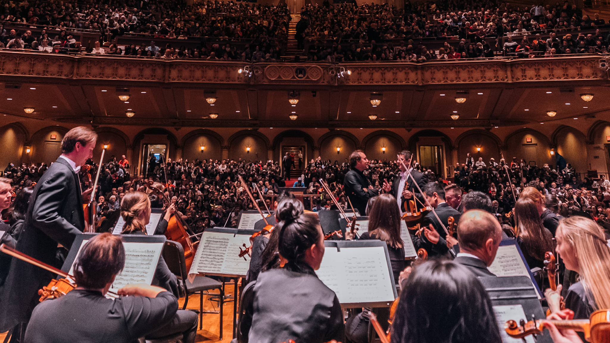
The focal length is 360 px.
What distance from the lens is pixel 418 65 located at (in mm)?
13375

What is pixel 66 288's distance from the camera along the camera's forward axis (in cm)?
154

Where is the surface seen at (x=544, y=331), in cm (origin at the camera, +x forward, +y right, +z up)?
(145, 96, -64)

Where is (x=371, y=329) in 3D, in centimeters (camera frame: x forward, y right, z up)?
(229, 42, -100)

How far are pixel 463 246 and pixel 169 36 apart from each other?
16260 mm

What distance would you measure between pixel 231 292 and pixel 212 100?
9849 mm

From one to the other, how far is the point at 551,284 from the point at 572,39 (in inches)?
608

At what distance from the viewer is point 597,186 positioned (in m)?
11.7

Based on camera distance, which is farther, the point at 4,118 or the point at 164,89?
the point at 4,118

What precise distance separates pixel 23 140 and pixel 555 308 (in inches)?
850

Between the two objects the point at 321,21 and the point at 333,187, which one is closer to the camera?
the point at 333,187

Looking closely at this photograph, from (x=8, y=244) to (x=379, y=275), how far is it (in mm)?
2598

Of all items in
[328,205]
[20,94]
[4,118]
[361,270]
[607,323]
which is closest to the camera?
[607,323]

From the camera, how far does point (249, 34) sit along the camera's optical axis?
16.1 meters

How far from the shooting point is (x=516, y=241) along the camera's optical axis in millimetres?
2502

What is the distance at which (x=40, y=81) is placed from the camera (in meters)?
12.5

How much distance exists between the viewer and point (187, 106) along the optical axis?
15.7 m

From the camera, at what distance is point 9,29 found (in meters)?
14.6

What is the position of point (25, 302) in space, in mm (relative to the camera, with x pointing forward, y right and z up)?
(2045, -1572, -737)

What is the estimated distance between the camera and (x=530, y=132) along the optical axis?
17812 millimetres

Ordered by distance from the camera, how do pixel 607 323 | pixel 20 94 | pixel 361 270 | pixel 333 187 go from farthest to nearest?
pixel 20 94, pixel 333 187, pixel 361 270, pixel 607 323

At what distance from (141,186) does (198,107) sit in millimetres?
8397

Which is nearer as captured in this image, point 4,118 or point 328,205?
point 328,205
